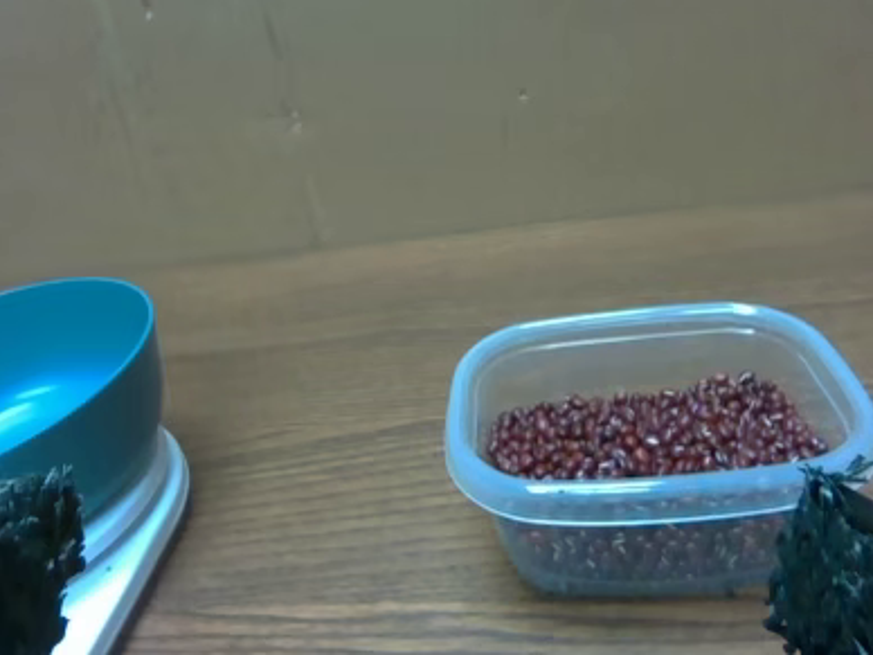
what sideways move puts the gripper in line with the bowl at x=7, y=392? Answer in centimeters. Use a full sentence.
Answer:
Relative to the jaws, the side-to-side position of the bowl at x=7, y=392 is 24.0cm left.
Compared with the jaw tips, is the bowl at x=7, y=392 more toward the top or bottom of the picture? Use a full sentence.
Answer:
The bowl at x=7, y=392 is nearer the top of the picture than the jaw tips.
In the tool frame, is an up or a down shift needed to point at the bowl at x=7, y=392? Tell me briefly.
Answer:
It's down in the gripper's frame.
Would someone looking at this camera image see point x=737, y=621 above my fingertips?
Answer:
No.
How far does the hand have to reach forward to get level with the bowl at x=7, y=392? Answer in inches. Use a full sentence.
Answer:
Projected onto the approach axis, the distance from the fingertips to the bowl at x=7, y=392 comes to 10.1in.
